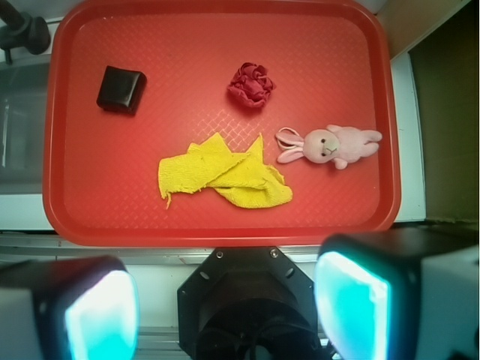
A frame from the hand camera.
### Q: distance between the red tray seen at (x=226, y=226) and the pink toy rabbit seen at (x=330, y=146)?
14.2 cm

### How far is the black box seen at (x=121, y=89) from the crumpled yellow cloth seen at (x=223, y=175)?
14.6 cm

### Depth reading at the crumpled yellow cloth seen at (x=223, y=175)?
26.6 cm

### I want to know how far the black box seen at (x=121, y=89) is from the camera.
26.4 cm

